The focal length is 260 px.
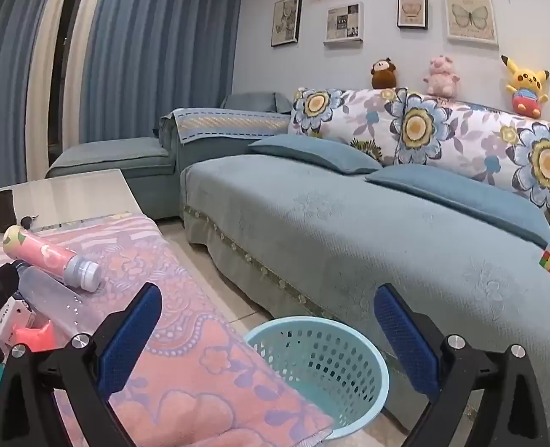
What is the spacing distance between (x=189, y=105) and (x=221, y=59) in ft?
1.940

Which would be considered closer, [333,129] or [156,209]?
[333,129]

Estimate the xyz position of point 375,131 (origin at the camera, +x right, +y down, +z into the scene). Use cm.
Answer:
(43.5, -39.7, 101.6)

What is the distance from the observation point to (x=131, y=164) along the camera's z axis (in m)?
1.167

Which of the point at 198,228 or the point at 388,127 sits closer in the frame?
the point at 388,127

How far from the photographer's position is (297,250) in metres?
0.630

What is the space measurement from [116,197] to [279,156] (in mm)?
761

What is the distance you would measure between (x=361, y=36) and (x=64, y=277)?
173.3 centimetres

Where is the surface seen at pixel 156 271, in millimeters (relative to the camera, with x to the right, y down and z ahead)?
(-173, 71, 349)

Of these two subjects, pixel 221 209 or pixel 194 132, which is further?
pixel 194 132

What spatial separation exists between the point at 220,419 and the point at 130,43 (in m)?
2.579

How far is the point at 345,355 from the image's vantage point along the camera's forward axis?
1.577 ft

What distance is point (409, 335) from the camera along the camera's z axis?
0.252 feet

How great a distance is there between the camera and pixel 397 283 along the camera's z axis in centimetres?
43.5

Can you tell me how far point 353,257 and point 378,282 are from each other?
7.3 cm

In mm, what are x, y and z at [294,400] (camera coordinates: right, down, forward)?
(18, 162, 197)

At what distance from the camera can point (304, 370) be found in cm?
53.5

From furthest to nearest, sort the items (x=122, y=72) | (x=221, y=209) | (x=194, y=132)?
(x=122, y=72), (x=194, y=132), (x=221, y=209)

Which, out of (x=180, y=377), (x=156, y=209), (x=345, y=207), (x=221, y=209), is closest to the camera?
(x=180, y=377)

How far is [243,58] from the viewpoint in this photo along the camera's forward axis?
84.74 inches

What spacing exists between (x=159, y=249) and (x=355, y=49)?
157.3cm

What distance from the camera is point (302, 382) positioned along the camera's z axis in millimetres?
540

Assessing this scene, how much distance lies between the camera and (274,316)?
775 mm
